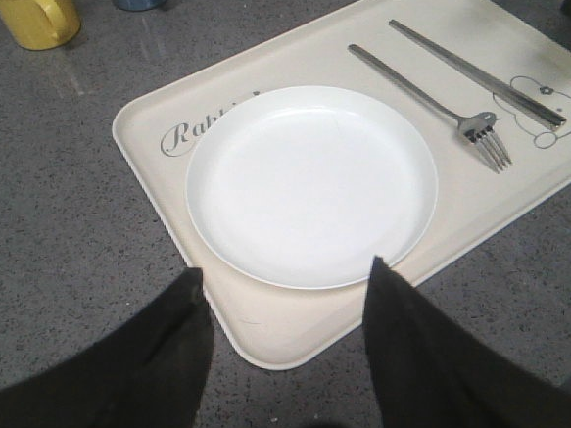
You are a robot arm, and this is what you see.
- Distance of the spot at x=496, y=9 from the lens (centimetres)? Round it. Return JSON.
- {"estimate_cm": 47}
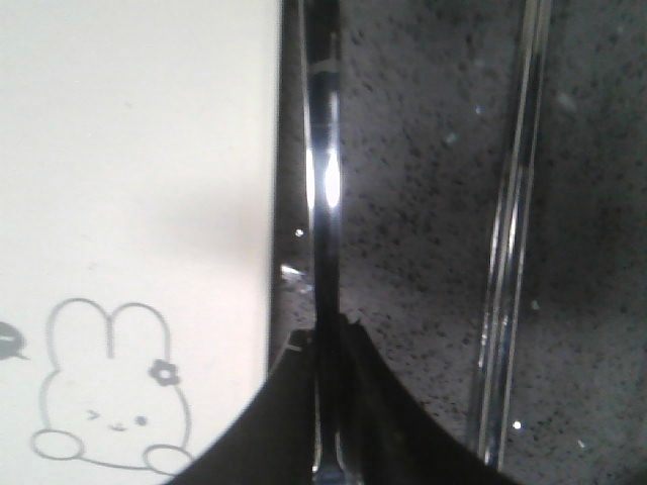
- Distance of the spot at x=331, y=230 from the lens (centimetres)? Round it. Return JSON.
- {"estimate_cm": 10}
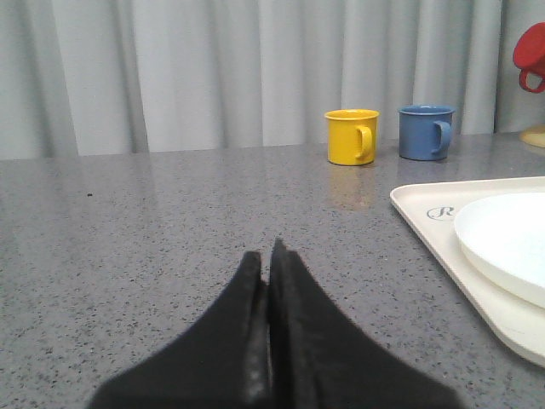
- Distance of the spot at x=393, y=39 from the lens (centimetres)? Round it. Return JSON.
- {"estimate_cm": 70}
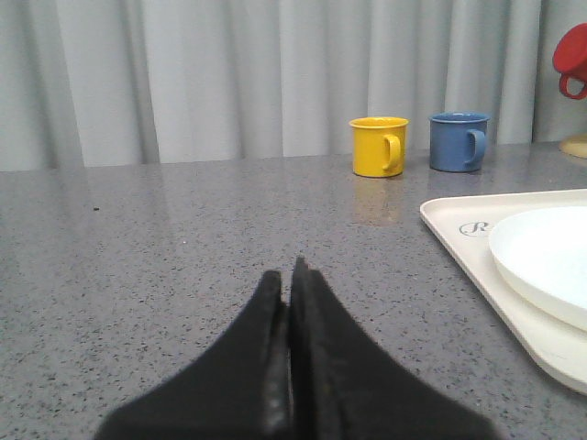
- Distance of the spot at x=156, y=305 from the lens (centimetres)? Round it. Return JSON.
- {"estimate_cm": 31}
